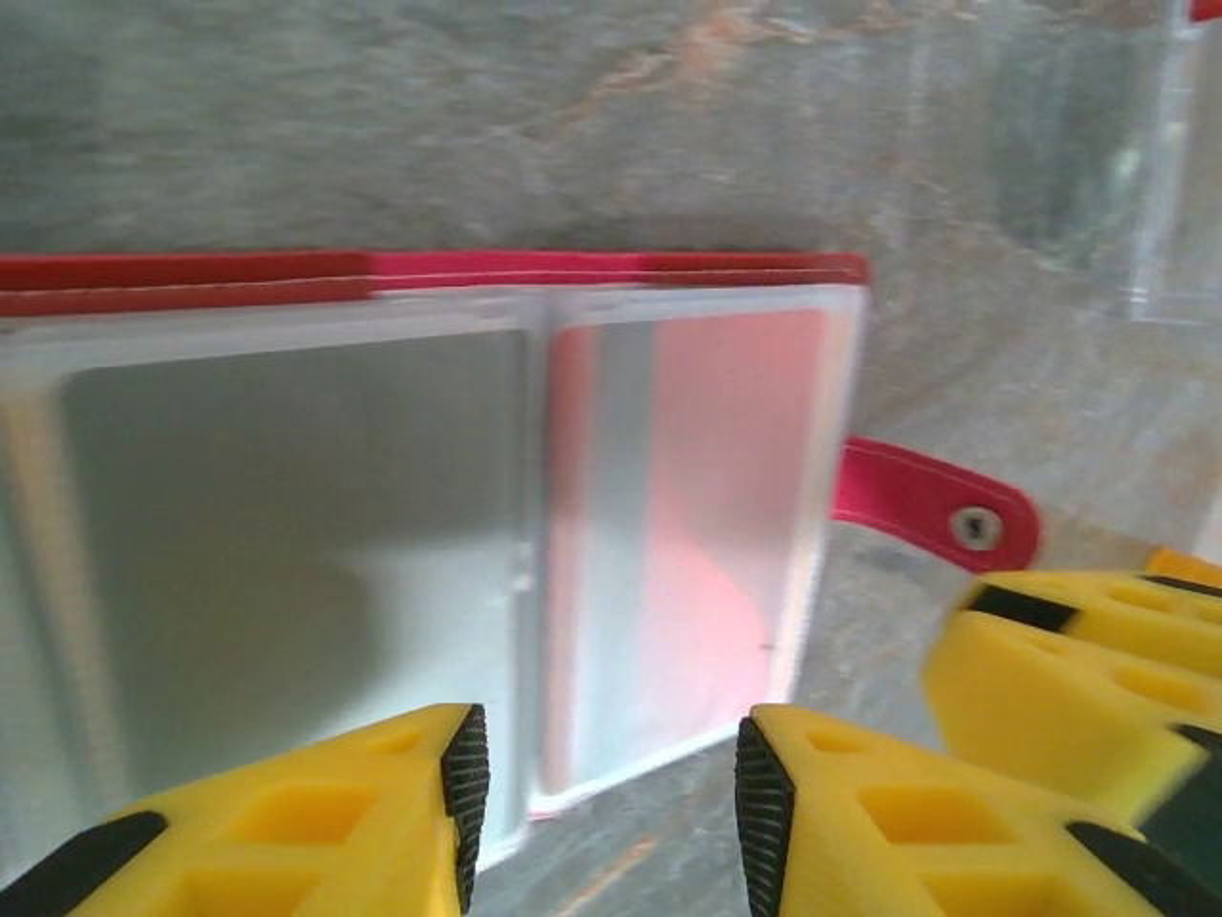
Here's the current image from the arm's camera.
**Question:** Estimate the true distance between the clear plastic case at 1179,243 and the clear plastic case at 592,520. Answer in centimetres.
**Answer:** Looks like 28.5 cm.

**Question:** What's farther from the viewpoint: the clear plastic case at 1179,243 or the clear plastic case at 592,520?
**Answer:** The clear plastic case at 1179,243, I'd say.

